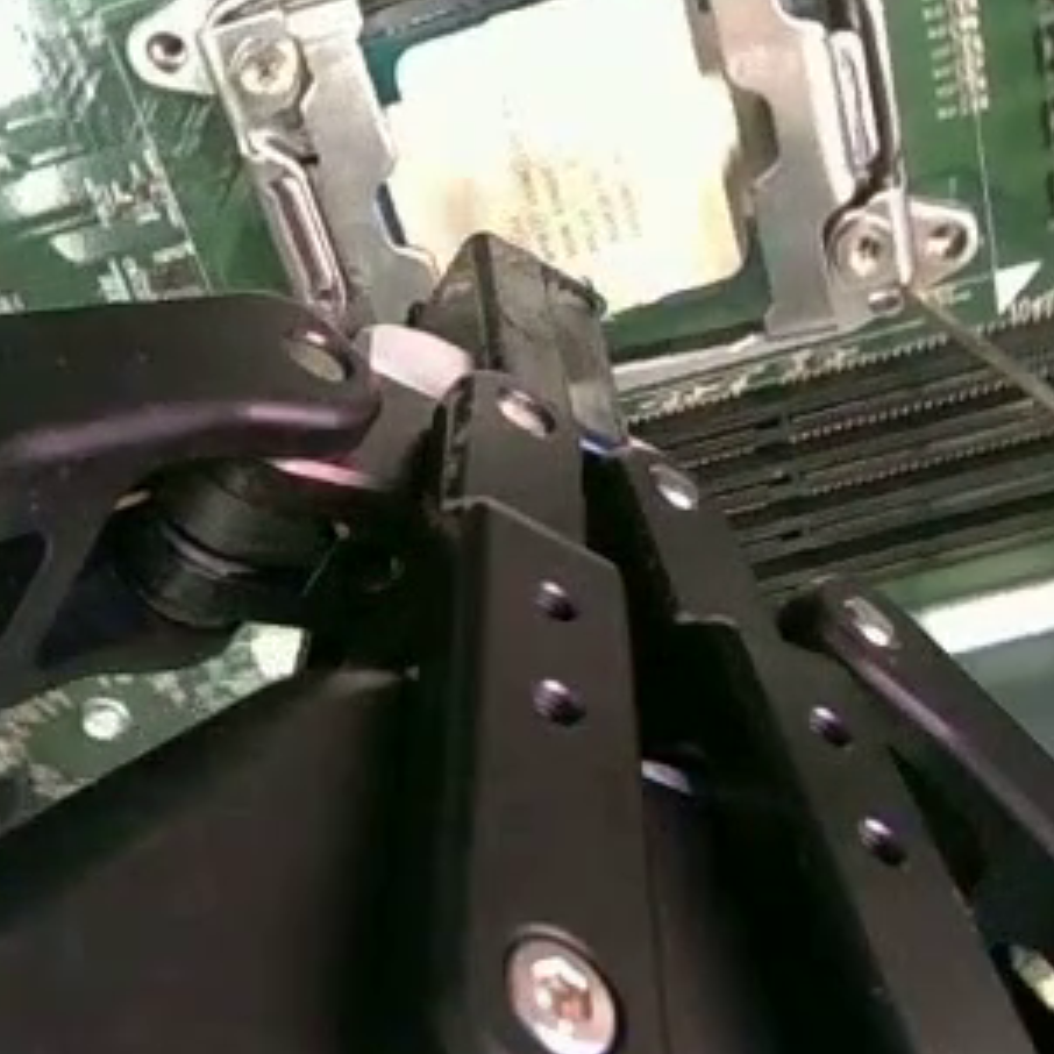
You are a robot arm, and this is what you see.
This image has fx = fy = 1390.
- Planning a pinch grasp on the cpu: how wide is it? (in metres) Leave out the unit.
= 0.045
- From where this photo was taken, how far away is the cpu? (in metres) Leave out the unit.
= 0.180
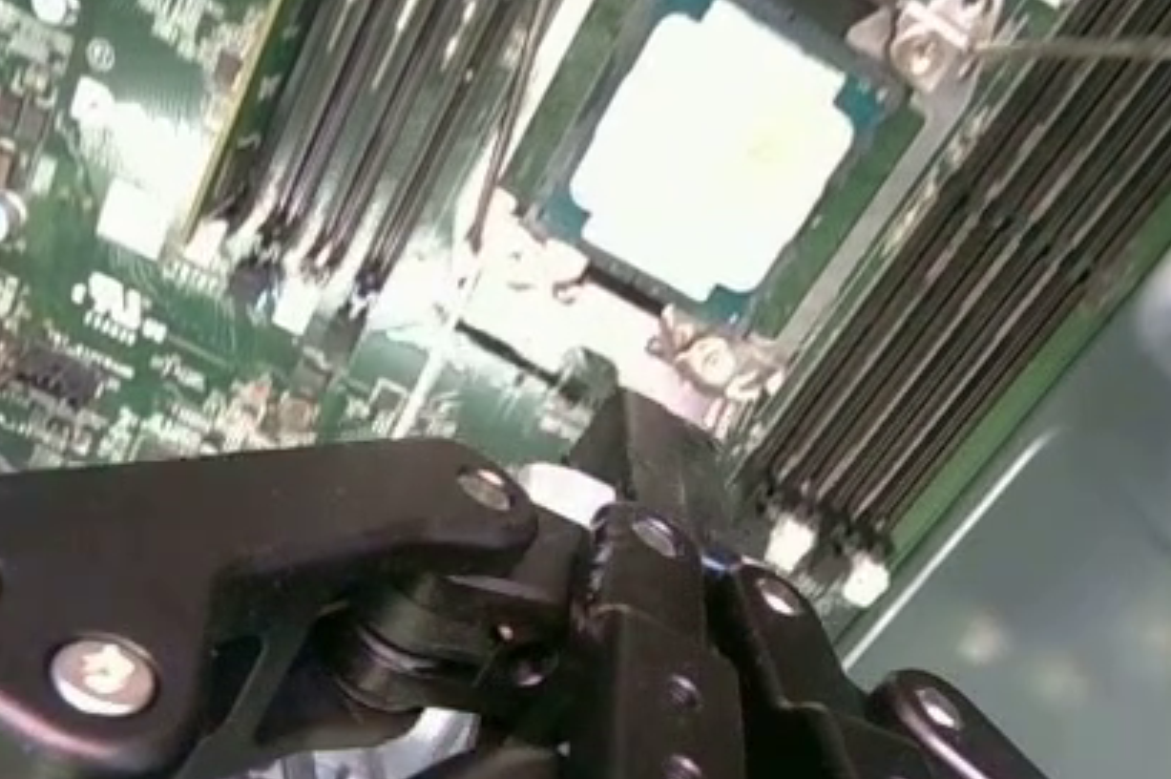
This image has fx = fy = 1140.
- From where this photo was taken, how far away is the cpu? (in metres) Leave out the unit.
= 0.214
